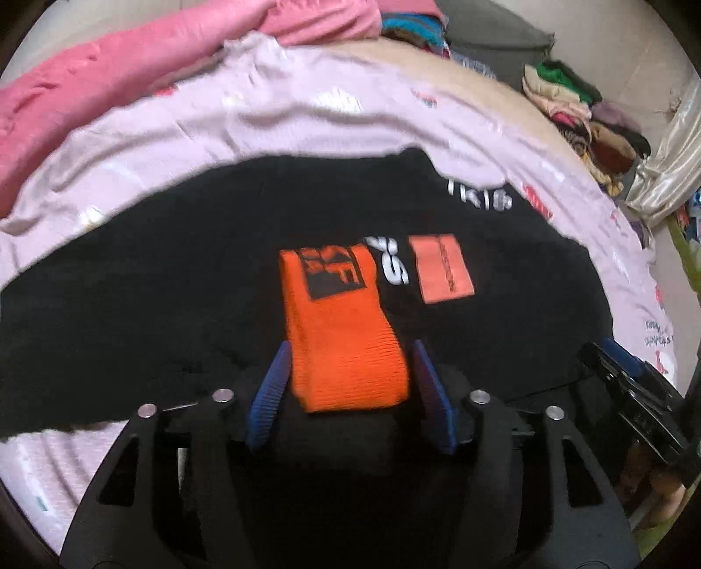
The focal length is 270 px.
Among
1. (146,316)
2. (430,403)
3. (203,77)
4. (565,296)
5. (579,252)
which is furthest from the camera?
(203,77)

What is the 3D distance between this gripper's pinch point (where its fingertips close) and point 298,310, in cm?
3.2

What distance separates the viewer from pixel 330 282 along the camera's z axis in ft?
0.469

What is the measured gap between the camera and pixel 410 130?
10.60 inches

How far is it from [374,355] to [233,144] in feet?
0.657

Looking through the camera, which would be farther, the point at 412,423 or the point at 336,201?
the point at 336,201

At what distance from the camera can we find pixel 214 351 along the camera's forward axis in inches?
4.22

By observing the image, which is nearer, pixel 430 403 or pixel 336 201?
pixel 430 403

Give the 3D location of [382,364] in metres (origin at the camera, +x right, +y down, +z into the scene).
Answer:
(0.015, 0.040, 0.120)

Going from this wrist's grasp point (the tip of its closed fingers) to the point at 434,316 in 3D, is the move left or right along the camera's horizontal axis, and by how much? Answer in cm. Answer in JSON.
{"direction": "right", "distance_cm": 5.1}

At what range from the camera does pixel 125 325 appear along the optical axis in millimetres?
102

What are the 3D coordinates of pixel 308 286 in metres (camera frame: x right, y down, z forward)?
(-0.021, 0.004, 0.139)

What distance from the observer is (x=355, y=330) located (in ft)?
0.431

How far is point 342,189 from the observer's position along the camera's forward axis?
184 millimetres

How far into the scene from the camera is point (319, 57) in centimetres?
41.5

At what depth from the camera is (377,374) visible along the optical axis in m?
0.117

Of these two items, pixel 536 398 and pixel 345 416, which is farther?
pixel 536 398

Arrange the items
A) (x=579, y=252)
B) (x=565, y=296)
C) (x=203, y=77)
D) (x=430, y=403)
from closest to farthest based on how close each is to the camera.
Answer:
1. (x=430, y=403)
2. (x=565, y=296)
3. (x=579, y=252)
4. (x=203, y=77)

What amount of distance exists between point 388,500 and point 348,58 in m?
0.667

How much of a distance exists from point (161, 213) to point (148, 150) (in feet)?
0.373

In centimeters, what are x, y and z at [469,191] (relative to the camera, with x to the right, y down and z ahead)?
(11.5, -8.5, 23.3)

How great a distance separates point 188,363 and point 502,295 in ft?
0.661

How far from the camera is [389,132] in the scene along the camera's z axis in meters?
0.261

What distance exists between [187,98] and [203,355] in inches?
14.56

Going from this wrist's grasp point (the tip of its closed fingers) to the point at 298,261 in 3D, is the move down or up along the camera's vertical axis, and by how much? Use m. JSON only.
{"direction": "up", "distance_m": 0.044}

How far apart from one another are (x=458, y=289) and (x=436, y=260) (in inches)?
0.96

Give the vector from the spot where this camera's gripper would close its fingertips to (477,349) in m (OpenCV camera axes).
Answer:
(0.079, 0.009, 0.019)
